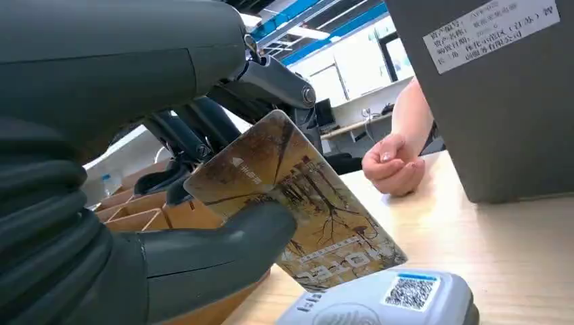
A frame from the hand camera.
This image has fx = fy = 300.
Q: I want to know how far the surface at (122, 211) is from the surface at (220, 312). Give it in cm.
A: around 13.9cm
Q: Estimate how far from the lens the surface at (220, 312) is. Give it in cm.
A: around 23.1cm
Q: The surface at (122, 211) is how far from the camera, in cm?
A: around 28.4cm
